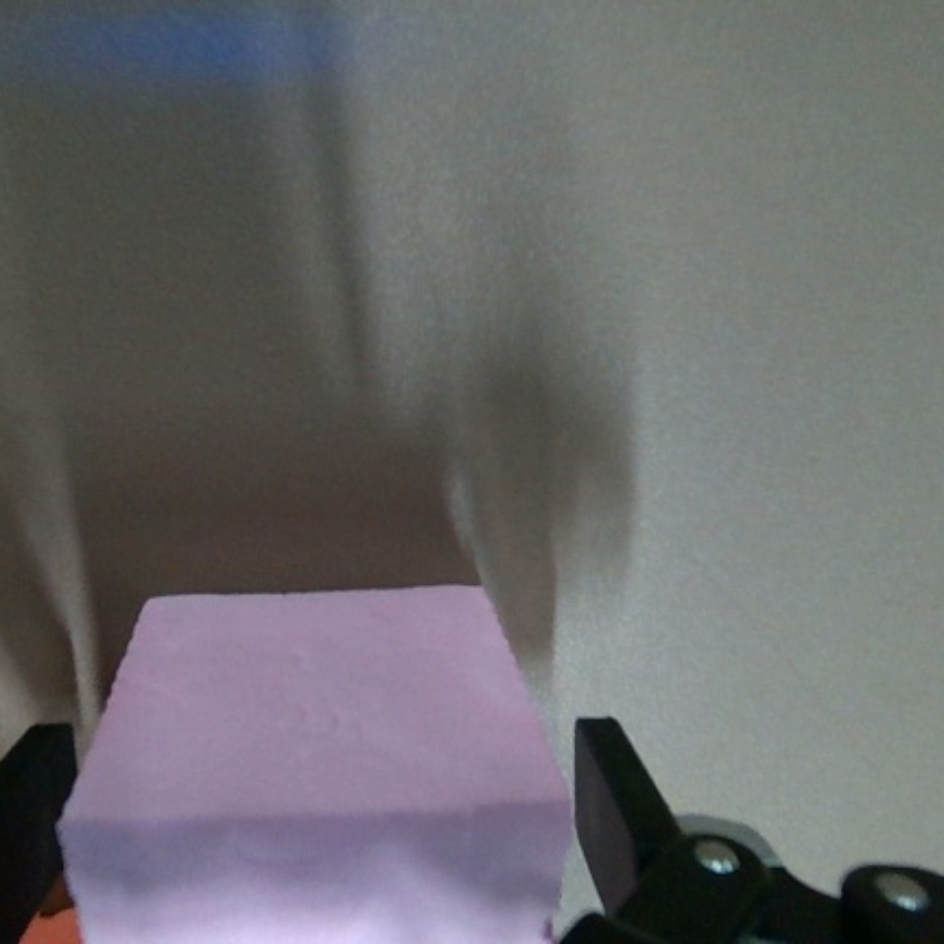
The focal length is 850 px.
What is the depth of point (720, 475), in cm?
16.2
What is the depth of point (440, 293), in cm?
14.9
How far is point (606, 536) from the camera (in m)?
0.163
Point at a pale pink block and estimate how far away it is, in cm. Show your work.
Pixel: (317, 768)
Edge pixels: (84, 765), (556, 765)
Size in pixels = 556 − 84 = 472 px
Physical size ≈ 6.4 cm
Depth = focal length × physical size / size in pixels = 850 × 6.4 / 472 = 11.5 cm
